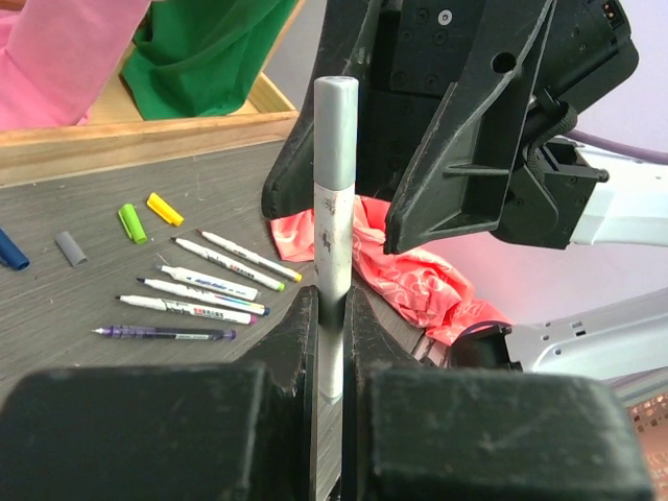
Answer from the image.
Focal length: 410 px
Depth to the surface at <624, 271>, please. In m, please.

0.603 metres

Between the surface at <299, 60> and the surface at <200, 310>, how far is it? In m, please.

0.516 metres

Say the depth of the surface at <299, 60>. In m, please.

0.712 metres

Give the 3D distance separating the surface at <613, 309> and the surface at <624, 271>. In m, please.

0.293 metres

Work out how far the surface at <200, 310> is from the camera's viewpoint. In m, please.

0.381 metres

